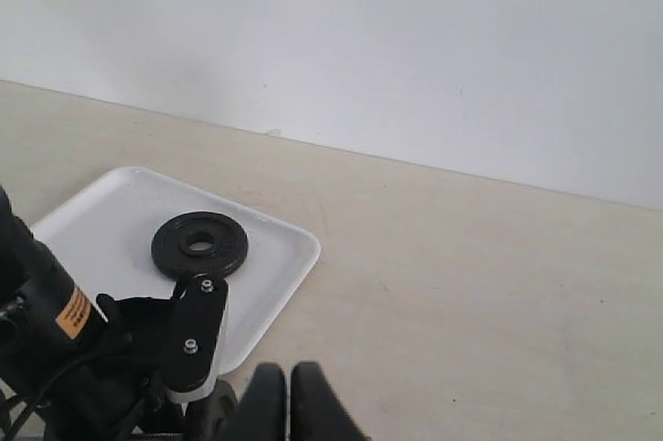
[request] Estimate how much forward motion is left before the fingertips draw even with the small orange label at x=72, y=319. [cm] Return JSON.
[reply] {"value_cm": 14.5}
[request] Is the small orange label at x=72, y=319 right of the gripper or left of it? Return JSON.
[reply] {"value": "left"}
